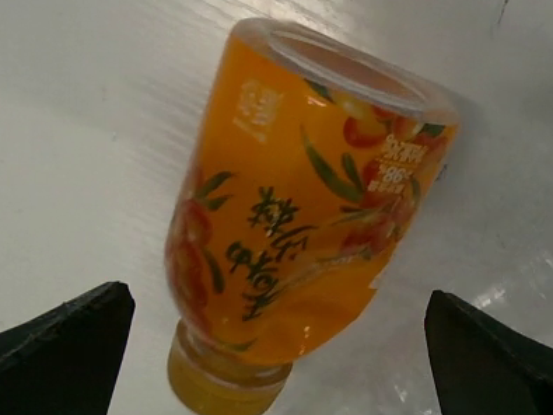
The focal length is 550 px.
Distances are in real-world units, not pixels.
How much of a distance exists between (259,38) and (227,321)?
7.1 cm

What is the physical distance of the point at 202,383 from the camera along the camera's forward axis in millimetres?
168

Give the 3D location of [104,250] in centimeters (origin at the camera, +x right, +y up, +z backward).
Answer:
(-6.4, -1.6, -20.8)

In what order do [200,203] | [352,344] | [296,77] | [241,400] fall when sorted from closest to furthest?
[296,77] < [200,203] < [241,400] < [352,344]

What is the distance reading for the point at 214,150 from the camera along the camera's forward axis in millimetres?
134

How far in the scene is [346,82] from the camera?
12.6cm

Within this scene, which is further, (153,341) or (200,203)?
(153,341)

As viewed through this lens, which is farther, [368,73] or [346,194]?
[368,73]

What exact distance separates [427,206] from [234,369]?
0.264ft

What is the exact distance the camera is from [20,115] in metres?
0.198

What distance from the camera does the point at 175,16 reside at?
177mm

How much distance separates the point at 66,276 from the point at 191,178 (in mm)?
97

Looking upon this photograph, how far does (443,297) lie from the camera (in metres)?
0.134

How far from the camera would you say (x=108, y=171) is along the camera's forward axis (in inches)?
7.78

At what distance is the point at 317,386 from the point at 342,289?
0.241ft

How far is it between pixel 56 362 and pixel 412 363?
133 millimetres

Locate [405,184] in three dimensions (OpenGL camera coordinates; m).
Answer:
(0.031, 0.005, -0.131)

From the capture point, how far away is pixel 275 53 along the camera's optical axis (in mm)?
125

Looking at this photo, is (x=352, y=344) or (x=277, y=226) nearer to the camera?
(x=277, y=226)

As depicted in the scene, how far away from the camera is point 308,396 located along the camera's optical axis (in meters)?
0.211

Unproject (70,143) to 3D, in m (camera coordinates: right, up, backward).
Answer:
(-0.072, 0.022, -0.197)

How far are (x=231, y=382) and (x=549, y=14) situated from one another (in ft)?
0.466

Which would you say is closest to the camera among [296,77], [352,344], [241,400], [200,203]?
[296,77]
